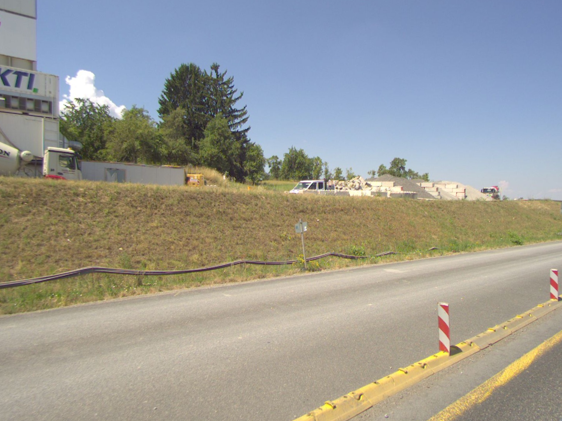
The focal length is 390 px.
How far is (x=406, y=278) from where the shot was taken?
9088 millimetres

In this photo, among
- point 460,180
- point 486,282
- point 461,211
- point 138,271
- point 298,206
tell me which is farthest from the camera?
point 460,180

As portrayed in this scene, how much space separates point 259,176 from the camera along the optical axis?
7069 cm

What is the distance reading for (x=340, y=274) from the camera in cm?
962

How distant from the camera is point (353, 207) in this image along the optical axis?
20.1 m

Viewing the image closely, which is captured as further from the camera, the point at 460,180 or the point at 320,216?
the point at 460,180

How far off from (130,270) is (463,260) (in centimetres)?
1017

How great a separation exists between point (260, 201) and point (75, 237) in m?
7.76

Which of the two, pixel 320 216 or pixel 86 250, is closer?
pixel 86 250

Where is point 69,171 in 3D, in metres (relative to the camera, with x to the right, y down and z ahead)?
(-13.18, -2.32, 23.96)

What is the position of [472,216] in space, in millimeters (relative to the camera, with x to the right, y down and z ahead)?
(14018, 440, 28469)

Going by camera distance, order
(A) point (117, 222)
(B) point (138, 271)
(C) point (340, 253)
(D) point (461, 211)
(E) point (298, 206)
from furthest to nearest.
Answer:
(D) point (461, 211) → (E) point (298, 206) → (C) point (340, 253) → (A) point (117, 222) → (B) point (138, 271)

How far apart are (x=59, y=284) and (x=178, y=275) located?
8.56 feet

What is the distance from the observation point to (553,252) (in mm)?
15278

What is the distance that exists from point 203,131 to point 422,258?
56.8 meters

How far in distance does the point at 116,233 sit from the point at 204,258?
2645 mm

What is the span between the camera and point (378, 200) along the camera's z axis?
73.9 feet

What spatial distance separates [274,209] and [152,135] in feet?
118

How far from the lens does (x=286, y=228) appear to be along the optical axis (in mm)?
15632

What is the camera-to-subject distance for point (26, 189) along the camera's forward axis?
434 inches

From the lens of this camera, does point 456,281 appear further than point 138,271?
No

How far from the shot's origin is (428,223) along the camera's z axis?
22.9 metres

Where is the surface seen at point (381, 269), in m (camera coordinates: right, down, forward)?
(2.71, 1.54, 10.50)
